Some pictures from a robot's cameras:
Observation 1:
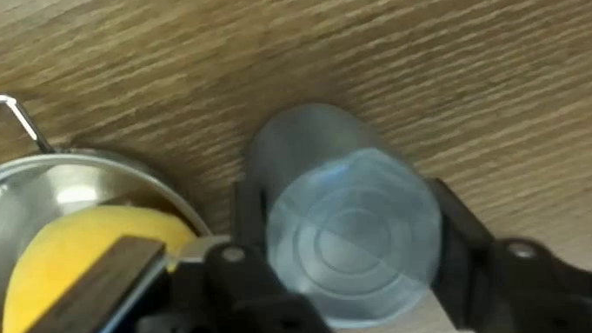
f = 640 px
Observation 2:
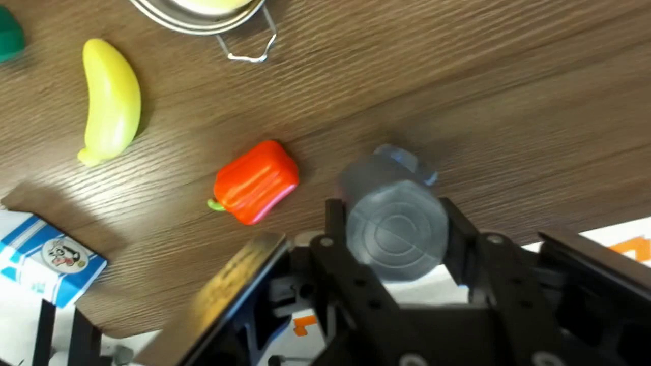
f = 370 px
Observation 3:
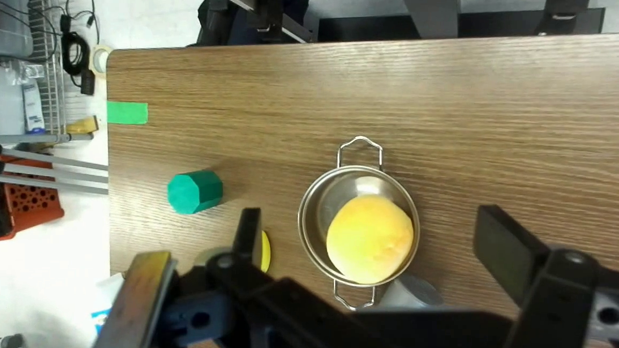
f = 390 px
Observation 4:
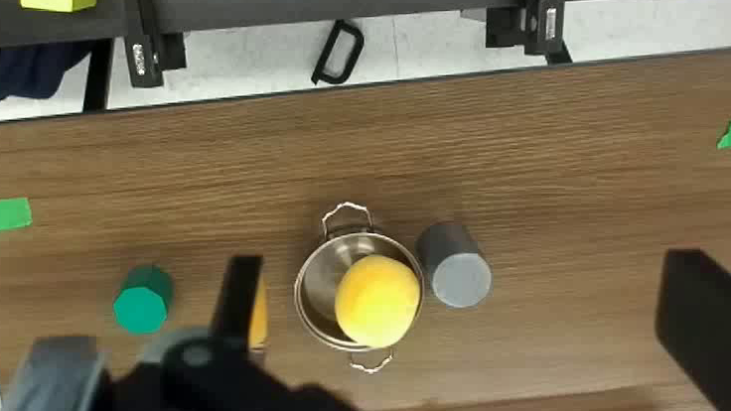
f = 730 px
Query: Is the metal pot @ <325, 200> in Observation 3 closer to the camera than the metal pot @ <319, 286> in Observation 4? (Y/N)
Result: Y
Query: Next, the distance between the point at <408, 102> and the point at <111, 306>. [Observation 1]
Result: 148 millimetres
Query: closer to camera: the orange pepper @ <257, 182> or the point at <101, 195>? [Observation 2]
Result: The orange pepper @ <257, 182>
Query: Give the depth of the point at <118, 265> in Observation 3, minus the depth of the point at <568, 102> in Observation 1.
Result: 244 millimetres
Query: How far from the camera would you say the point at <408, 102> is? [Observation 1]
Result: 228 millimetres
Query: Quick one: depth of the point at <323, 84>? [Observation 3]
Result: 372 millimetres
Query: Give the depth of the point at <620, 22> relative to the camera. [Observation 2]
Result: 226 millimetres
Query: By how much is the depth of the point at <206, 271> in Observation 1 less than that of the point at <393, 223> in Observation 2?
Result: 30 millimetres
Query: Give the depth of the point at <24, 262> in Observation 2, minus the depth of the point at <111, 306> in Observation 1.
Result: 192 millimetres
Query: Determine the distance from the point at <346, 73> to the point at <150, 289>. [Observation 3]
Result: 300 millimetres
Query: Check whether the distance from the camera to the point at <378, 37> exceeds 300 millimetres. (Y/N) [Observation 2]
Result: N
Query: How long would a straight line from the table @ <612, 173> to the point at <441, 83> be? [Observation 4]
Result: 158 millimetres
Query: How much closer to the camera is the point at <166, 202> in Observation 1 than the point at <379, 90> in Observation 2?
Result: 35 millimetres
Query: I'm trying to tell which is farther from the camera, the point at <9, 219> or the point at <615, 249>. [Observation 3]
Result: The point at <9, 219>
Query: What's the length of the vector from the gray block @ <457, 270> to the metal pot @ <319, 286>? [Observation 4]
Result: 118 millimetres
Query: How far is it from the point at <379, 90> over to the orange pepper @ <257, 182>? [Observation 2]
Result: 104 millimetres
